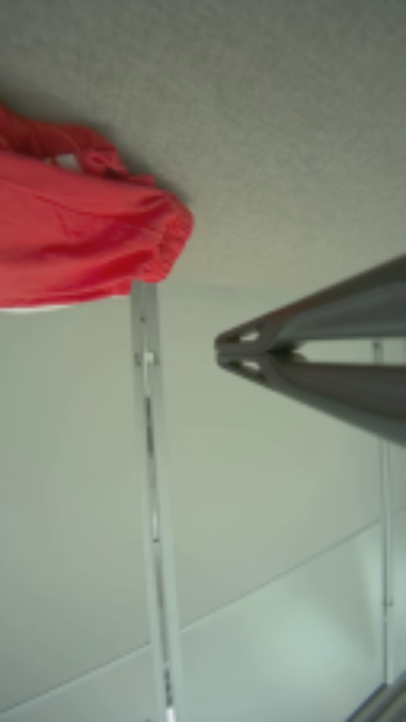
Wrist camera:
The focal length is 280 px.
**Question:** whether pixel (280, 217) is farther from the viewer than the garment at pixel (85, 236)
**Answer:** yes

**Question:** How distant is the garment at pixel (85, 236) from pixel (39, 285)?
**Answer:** About 4.1 cm, straight-line.

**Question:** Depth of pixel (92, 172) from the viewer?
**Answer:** Roughly 13.2 cm.

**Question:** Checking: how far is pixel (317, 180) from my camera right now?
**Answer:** I'd say 18.5 cm.

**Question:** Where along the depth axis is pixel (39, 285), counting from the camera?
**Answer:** 15.9 cm.

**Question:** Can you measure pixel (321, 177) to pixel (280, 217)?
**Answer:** I get 4.7 cm.

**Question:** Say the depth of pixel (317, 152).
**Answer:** It's about 16.1 cm away.

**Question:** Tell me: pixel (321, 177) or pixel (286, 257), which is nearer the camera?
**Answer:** Pixel (321, 177), it seems.

